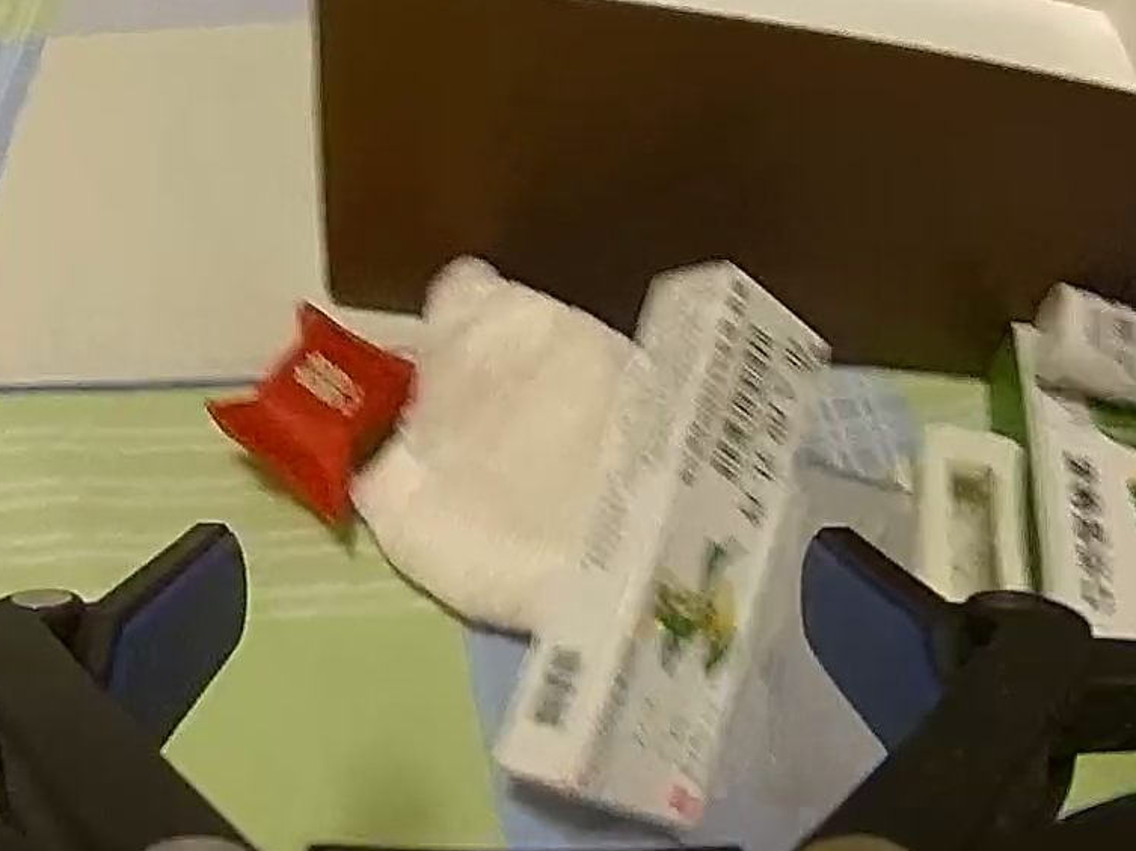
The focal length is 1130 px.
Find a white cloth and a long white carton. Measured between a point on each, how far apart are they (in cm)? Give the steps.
White cloth: pixel (515, 444), depth ≈ 26.6 cm
Long white carton: pixel (681, 549), depth ≈ 23.3 cm
Difference across the image ≈ 4.0 cm
Depth difference = 26.6 - 23.3 = 3.3 cm
Straight-line distance = sqrt(difference across the image^2 + depth difference^2) = sqrt(4.0^2 + 3.3^2) = 5.2 cm
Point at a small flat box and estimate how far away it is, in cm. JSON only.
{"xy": [975, 519], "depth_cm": 27.9}
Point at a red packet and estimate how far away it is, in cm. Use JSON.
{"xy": [319, 406], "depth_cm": 28.5}
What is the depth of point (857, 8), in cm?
47.3
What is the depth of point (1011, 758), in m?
0.070
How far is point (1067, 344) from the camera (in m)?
0.285
